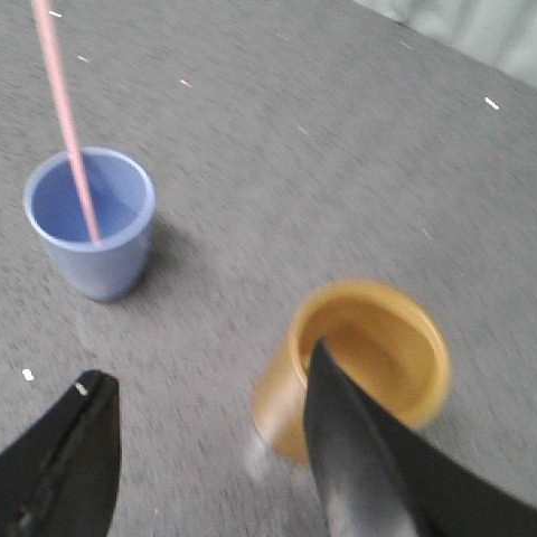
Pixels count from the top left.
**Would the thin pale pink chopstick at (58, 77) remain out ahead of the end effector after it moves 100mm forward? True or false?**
True.

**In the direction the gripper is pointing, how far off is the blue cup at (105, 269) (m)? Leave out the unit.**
0.236

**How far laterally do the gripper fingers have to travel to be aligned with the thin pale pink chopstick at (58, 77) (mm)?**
89 left

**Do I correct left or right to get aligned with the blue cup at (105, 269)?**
left

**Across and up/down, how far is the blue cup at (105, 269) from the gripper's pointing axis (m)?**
0.065 left / 0.064 down

